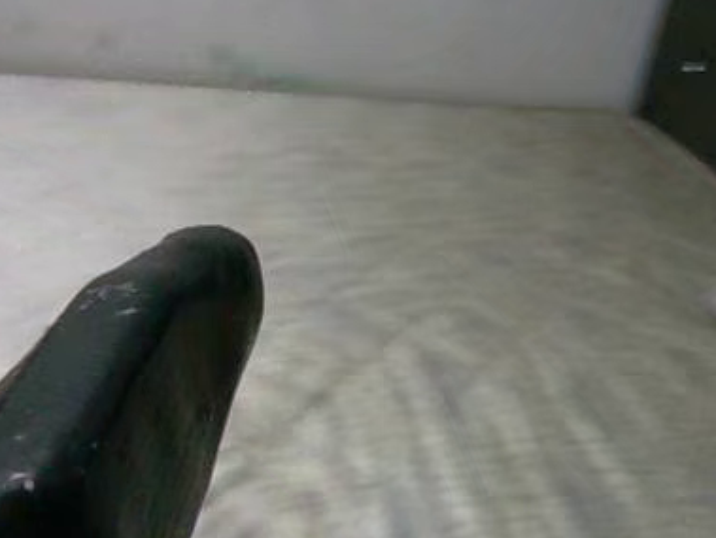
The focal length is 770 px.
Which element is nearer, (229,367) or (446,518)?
(229,367)

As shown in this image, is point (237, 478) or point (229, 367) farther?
point (237, 478)

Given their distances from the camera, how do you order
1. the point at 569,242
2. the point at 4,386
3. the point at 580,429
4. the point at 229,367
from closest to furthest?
the point at 4,386 < the point at 229,367 < the point at 580,429 < the point at 569,242

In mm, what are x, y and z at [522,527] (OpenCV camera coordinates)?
(128, 201, 601)

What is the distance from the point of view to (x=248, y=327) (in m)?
0.105

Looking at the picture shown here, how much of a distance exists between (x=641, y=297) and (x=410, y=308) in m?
0.297

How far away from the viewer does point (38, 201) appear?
0.941m

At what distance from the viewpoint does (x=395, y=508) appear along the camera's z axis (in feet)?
1.987

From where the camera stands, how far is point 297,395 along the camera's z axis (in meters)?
0.704

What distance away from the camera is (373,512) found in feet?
1.977

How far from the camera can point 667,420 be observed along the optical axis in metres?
0.727

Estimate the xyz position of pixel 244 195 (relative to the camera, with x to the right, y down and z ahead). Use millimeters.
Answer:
(-143, -95, 1010)

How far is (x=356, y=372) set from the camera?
2.426 feet

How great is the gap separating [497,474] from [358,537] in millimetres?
135

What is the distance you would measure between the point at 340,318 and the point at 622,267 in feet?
1.300

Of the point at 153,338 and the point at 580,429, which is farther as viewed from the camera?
the point at 580,429

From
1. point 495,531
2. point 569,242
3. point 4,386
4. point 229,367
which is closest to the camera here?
point 4,386

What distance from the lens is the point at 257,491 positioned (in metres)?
0.610

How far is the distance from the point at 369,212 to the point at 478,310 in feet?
0.771

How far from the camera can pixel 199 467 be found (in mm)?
89

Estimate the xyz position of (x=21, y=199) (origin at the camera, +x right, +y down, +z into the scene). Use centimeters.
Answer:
(-38.7, -8.3, 94.1)

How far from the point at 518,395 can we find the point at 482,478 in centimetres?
11.8

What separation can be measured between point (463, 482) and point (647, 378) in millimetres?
263
